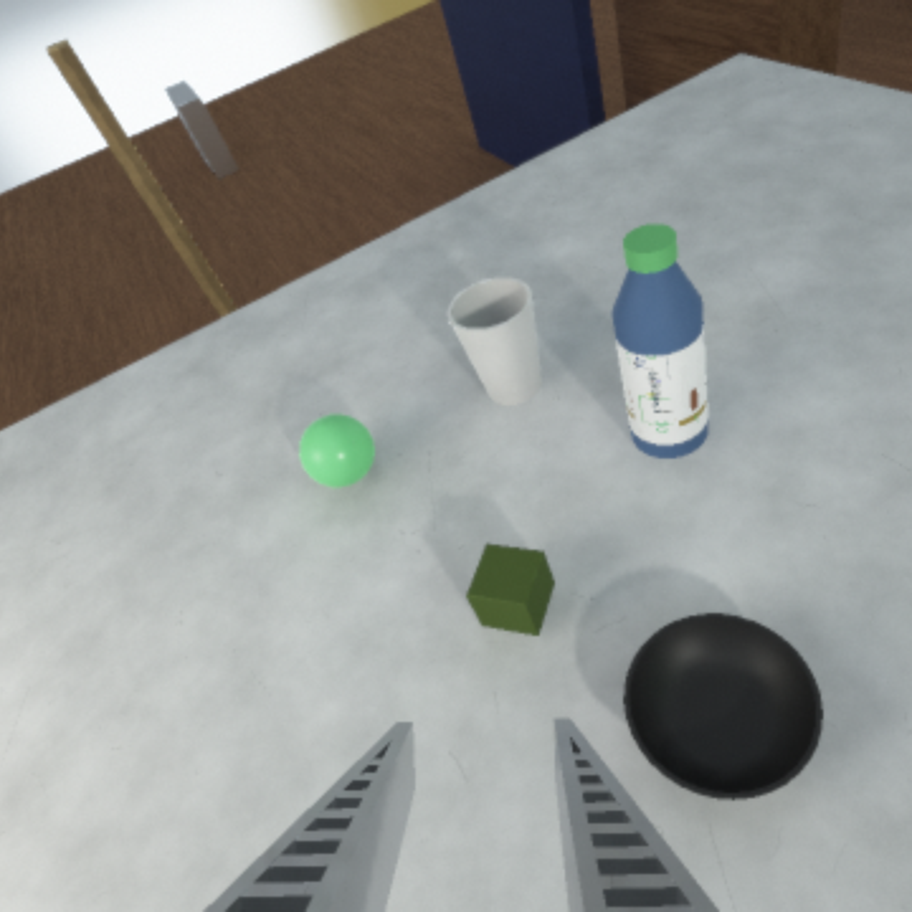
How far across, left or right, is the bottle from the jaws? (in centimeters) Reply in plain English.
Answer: Probably 9.6cm to the right.
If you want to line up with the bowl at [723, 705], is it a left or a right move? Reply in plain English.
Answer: Going by the photo, right.
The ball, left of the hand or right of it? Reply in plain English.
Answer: My answer: left.
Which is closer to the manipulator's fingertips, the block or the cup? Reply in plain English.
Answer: closer: the block
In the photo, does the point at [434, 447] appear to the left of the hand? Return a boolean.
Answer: true
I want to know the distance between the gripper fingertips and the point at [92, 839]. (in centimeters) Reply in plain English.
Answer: I'd put it at 36.9cm.
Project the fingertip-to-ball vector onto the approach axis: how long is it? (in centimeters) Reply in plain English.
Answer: About 34.6cm.
